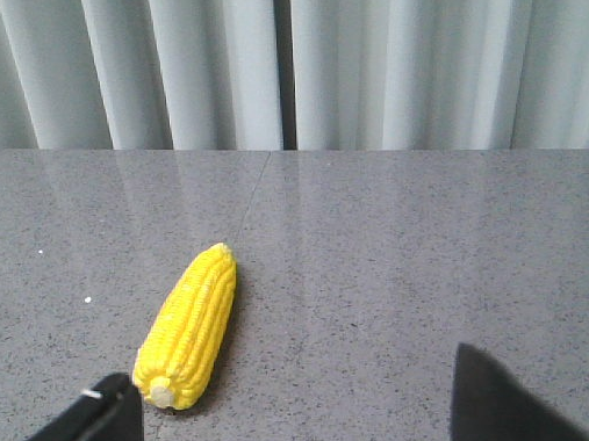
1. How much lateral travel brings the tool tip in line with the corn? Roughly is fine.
3 inches left
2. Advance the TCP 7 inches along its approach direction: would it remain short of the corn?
yes
